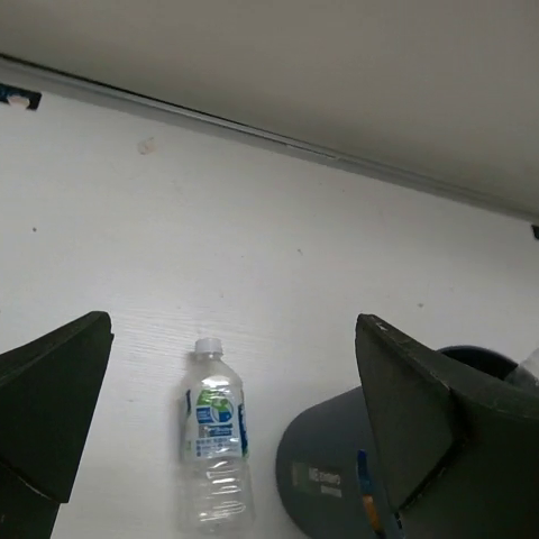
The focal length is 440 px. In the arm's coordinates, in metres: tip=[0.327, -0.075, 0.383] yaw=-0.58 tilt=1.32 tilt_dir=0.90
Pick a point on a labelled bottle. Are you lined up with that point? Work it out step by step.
Labelled bottle: pixel (218, 508)
Spot straight below the gripper: (121, 424)
Gap right in the picture ≈ 0.093 m
Gap up in the picture ≈ -0.079 m
Picture right, in the arm's axes = (cos(yaw), sin(yaw)) = (cos(-0.58), sin(-0.58)) = (0.836, -0.548)
Picture up, in the arm's axes = (-sin(yaw), cos(yaw)) = (0.548, 0.836)
Move = gap right × picture right + gap up × picture up = 0.093 × (0.836, -0.548) + (-0.079) × (0.548, 0.836) = (0.034, -0.117) m
New position = tip + move = (0.327, -0.075) + (0.034, -0.117) = (0.361, -0.192) m
Length of the move = √(0.034² + (-0.117)²) = 0.122 m
Lined up (within 0.02 m)? 0.122 ≥ 0.02, so no
